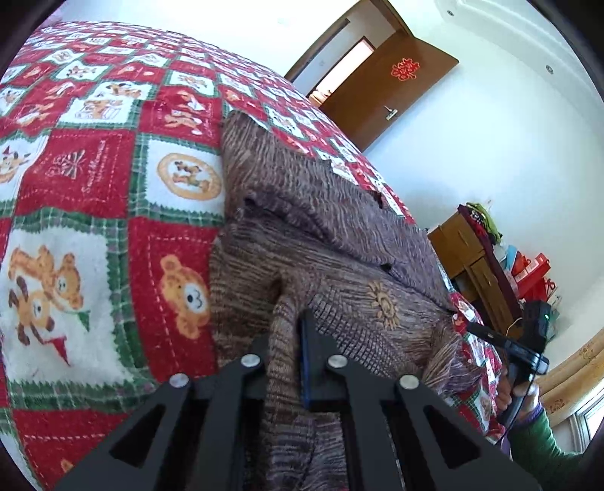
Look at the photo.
Can you see whether the surface at (452, 275) or the surface at (104, 220) is farther from the camera? -> surface at (452, 275)
Depth-wise, the surface at (454, 236) or the surface at (202, 159): which comes first? -> surface at (202, 159)
Would you say the surface at (395, 261) or the surface at (188, 174) is farther from the camera? -> surface at (395, 261)
distance from camera to the surface at (416, 295) in centimetres? Round it. Leave out the unit. -> 27
The surface at (452, 275) and the surface at (395, 261): distance in centimetres? Round it. Leave out the unit. -> 128
